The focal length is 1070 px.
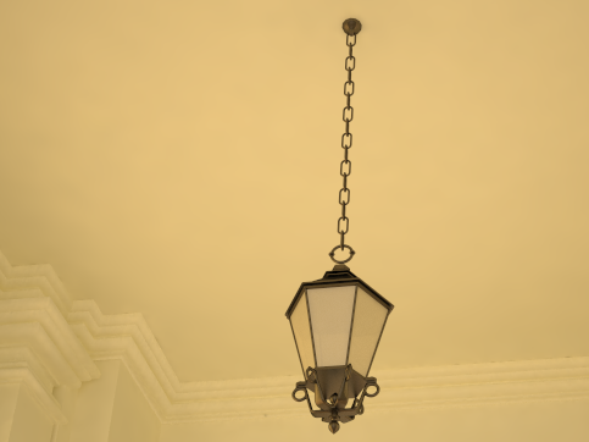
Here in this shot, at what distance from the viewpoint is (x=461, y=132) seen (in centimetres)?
669

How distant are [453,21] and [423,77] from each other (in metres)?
0.41

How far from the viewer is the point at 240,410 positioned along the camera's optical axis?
8852mm

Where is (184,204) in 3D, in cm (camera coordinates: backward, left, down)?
(-733, 72, -9)

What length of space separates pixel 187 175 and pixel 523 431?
3.34m

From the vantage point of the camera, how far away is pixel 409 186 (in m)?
7.06

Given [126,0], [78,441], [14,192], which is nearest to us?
[126,0]

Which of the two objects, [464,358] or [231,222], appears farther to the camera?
[464,358]

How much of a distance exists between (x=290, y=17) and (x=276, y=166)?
44.4 inches

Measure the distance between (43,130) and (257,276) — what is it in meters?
1.83

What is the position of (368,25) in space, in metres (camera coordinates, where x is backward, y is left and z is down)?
(-6.16, -0.41, -1.03)

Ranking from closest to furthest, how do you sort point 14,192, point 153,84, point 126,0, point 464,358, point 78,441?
point 126,0 < point 153,84 < point 14,192 < point 78,441 < point 464,358

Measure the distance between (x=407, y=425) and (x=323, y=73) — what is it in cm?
329

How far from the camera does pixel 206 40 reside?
6.32 m

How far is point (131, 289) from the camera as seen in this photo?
8.07 metres

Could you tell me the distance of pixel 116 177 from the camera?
23.6 feet

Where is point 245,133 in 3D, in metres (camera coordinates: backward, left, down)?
(-6.82, 0.29, -0.51)

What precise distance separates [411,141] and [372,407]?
272 cm

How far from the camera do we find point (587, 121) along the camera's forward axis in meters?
6.55

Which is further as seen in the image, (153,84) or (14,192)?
(14,192)

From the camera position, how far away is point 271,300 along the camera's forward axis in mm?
8070

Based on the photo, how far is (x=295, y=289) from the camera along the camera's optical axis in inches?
313

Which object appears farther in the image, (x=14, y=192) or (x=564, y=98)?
(x=14, y=192)
